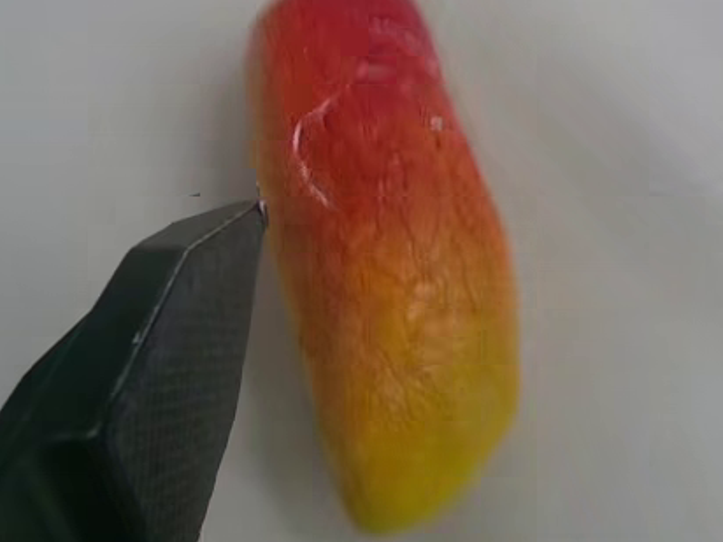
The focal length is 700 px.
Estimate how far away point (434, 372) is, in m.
0.128
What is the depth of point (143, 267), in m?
0.071
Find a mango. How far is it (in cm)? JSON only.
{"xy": [383, 274], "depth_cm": 13.0}
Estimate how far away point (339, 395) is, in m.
0.127
